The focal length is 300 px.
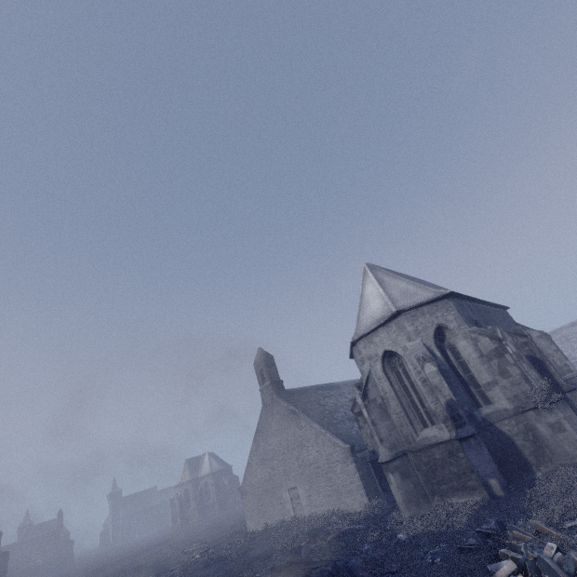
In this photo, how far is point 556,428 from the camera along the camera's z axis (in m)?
10.3

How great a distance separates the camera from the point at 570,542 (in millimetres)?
5747

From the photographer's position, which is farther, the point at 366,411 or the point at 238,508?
the point at 238,508

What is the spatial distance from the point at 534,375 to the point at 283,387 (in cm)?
1815

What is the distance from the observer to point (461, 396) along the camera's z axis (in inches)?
463

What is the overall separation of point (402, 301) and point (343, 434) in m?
11.4

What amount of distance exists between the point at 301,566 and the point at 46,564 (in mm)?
96686

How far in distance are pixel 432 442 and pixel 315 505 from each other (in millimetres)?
12263

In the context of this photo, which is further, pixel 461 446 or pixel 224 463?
pixel 224 463

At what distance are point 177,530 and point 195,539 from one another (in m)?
36.9

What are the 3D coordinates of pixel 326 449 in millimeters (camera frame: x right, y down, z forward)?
(2500, 10718, 19479)

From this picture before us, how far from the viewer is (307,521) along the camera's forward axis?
699 inches

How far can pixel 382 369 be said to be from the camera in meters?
13.9

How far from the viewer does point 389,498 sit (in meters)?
14.2

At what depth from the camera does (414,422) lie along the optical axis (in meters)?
12.8

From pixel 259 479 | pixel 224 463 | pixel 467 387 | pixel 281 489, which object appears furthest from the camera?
pixel 224 463

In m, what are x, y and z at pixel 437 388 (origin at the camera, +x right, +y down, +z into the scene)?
(5.64, 3.82, 11.14)

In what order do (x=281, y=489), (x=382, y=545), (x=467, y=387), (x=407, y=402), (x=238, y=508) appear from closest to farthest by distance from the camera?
(x=382, y=545) → (x=467, y=387) → (x=407, y=402) → (x=281, y=489) → (x=238, y=508)

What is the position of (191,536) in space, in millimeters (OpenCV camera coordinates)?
(-12465, 32049, 38032)

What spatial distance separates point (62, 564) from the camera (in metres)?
68.6

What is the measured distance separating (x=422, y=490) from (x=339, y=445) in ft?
24.7

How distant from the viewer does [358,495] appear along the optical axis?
1716 cm

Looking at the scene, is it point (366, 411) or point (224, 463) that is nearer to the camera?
point (366, 411)
